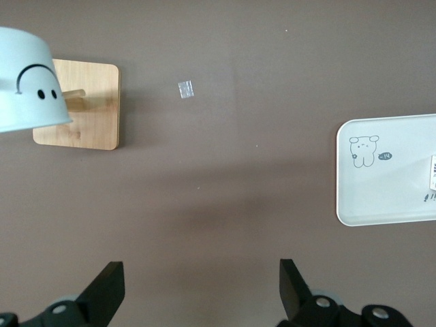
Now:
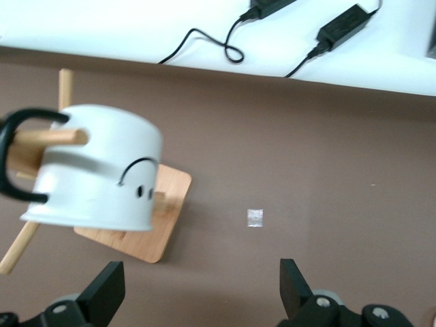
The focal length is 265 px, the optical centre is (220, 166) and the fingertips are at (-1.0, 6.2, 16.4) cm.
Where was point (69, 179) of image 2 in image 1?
out of view
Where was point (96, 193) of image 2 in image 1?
[5, 104]
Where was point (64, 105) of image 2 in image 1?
out of view
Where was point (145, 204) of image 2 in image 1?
[53, 103]
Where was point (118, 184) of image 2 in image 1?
[17, 93]
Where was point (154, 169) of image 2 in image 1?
[50, 72]
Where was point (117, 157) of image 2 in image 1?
[3, 71]
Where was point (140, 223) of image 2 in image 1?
[59, 117]
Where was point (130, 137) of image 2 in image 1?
[6, 51]
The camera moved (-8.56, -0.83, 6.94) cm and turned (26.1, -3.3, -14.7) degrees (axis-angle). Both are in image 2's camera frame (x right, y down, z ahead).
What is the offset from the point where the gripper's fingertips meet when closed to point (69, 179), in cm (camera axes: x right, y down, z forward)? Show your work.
Match in image 1: out of view, so can't triangulate
Estimated depth ≈ 17.8 cm
Right of the camera = (x - centre x) * depth / focal length = (69 - 220) * 17.8 / 265 = -10.1 cm
Down from the camera = (y - centre y) * depth / focal length = (179 - 166) * 17.8 / 265 = 0.9 cm
From the fingertips = (right, down, depth) - fingertips = (-10.1, 0.9, 17.8) - (-1.0, 6.2, 16.4) = (-9.1, -5.3, 1.4) cm
Between the fingers? no
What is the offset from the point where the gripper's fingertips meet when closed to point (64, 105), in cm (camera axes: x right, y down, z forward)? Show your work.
Match in image 1: out of view, so can't triangulate
Estimated depth ≈ 25.0 cm
Right of the camera ≈ -14.9 cm
Down from the camera ≈ -5.8 cm
From the fingertips = (right, down, depth) - fingertips = (-14.9, -5.8, 25.0) - (-1.0, 6.2, 16.4) = (-13.9, -12.0, 8.6) cm
Between the fingers? no
